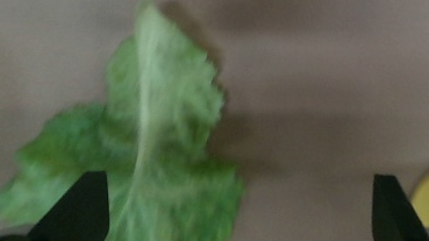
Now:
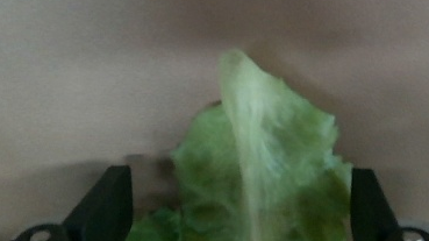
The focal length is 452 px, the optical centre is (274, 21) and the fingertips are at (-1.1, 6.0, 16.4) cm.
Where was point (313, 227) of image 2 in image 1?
[190, 128]
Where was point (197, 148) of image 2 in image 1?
[121, 63]
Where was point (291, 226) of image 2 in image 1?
[172, 122]
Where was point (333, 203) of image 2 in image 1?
[205, 114]
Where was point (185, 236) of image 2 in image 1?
[106, 121]
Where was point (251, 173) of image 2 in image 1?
[144, 79]
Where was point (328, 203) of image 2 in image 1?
[201, 113]
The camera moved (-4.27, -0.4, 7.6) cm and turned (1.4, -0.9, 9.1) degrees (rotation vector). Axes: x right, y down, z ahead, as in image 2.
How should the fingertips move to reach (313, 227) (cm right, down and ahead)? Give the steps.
Match in image 1: (190, 128)
Lens distortion: small
Corrected for the turn = (190, 128) rotated by (-1.4, 0.9, -9.1) degrees = (216, 151)
Parallax in x = 216 - 313 = -97 px
Pixels from centre = 216 - 274 = -58 px
Depth = (focal length * move right - pixels from centre * move ahead) / parallax = (452 * (-4.27) - (-58) * 7.6) / (-97) = (-1930.04 - (-440.8)) / (-97) = -1489.24 / (-97) = 15.4 cm
Right of the camera = (x - centre x) * depth / focal length = (313 - 274) * 15.4 / 452 = 1.3 cm
Down from the camera = (y - centre y) * depth / focal length = (227 - 21) * 15.4 / 452 = 7.0 cm
From the fingertips = (right, down, depth) - fingertips = (1.3, 7.0, 15.4) - (-1.1, 6.0, 16.4) = (2.4, 1.0, -1.0) cm
Between the fingers? maybe
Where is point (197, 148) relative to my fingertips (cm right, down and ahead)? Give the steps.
Match in image 1: (121, 63)
Lens distortion: small
Corrected for the turn = (121, 63) rotated by (-1.4, 0.9, -9.1) degrees = (138, 97)
Parallax in x = 138 - 197 = -59 px
Pixels from centre = 138 - 274 = -136 px
Depth = (focal length * move right - pixels from centre * move ahead) / parallax = (452 * (-4.27) - (-136) * 7.6) / (-59) = (-1930.04 - (-1033.6)) / (-59) = -896.44 / (-59) = 15.2 cm
Right of the camera = (x - centre x) * depth / focal length = (197 - 274) * 15.2 / 452 = -2.6 cm
Down from the camera = (y - centre y) * depth / focal length = (148 - 21) * 15.2 / 452 = 4.3 cm
From the fingertips = (right, down, depth) - fingertips = (-2.6, 4.3, 15.2) - (-1.1, 6.0, 16.4) = (-1.5, -1.7, -1.2) cm
Between the fingers? maybe
